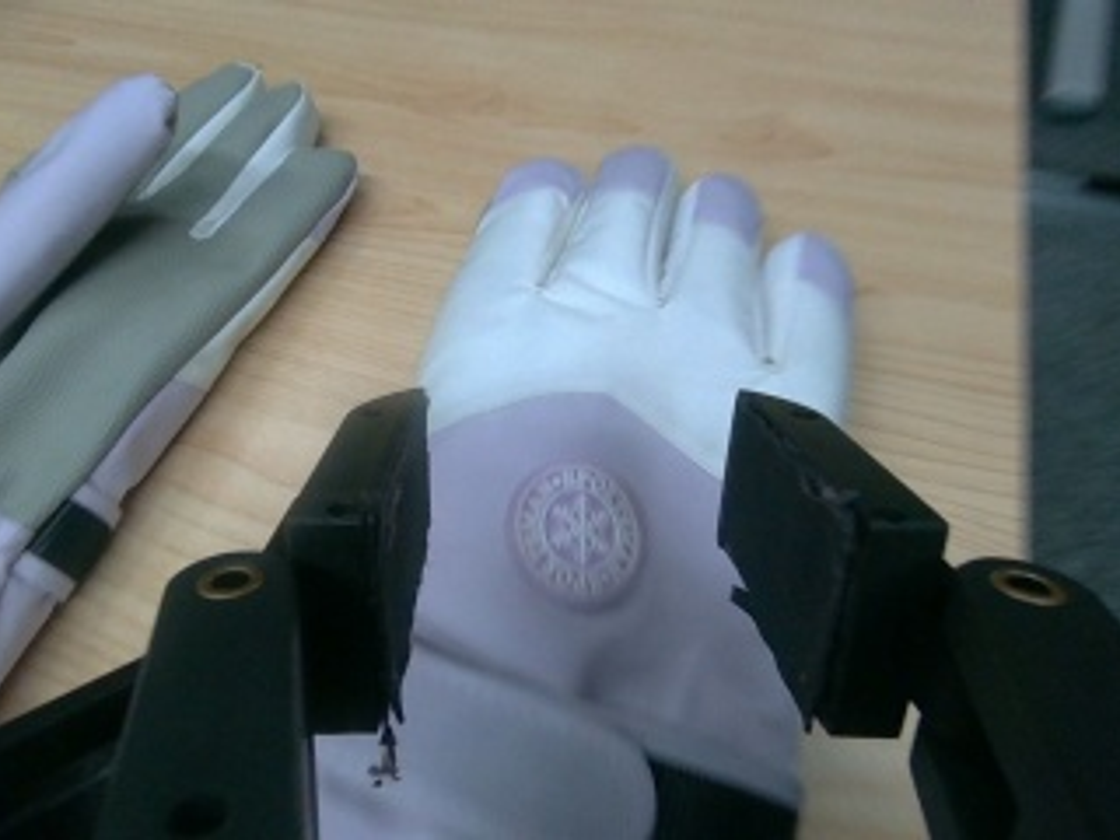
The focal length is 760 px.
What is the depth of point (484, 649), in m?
0.160
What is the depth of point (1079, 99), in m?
1.110
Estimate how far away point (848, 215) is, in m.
0.249
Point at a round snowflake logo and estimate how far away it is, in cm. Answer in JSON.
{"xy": [579, 537], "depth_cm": 16.7}
